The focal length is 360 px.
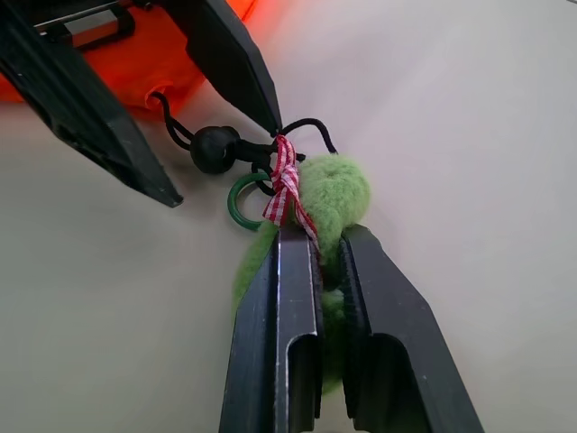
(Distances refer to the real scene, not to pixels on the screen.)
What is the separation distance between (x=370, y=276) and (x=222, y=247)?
0.194ft

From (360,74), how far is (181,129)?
0.084 m

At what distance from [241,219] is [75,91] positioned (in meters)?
0.060

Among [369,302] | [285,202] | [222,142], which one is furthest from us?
[222,142]

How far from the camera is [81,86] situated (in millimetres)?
97

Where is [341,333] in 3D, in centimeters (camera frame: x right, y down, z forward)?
(1.1, 2.4, 7.2)

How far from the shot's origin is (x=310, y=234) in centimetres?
8.3

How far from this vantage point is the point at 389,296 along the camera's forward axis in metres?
0.065

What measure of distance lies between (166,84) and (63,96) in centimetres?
5.6

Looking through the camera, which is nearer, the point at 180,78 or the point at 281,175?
the point at 281,175

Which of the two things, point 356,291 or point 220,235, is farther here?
point 220,235

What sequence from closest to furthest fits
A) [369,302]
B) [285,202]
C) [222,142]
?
[369,302] → [285,202] → [222,142]

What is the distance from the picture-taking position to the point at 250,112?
139 millimetres

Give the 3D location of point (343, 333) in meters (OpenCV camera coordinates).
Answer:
(0.012, 0.024, 0.071)

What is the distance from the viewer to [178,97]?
150 millimetres

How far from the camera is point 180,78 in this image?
15.2 cm

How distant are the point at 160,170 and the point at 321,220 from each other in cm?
5.4

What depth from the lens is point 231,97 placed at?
5.58 inches

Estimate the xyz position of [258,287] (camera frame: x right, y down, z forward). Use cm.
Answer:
(-0.5, 1.4, 6.8)

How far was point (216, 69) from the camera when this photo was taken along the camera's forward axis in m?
0.137

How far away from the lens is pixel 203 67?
141mm

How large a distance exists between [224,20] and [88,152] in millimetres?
64
